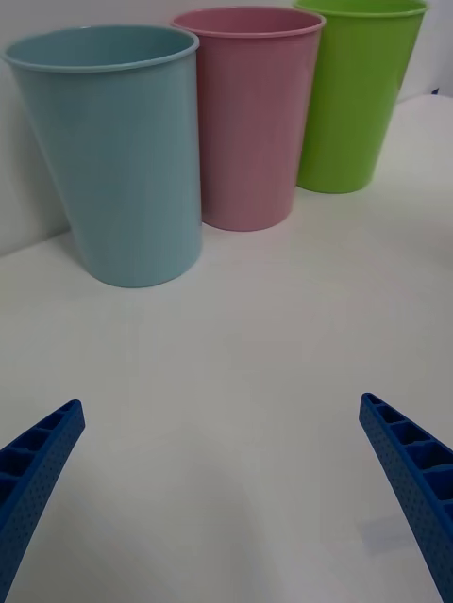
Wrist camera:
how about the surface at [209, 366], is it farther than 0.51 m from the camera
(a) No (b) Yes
(a) No

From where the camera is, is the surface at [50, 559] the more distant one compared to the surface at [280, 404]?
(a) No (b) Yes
(a) No

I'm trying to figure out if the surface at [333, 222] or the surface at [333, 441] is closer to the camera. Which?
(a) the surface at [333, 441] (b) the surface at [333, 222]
(a) the surface at [333, 441]

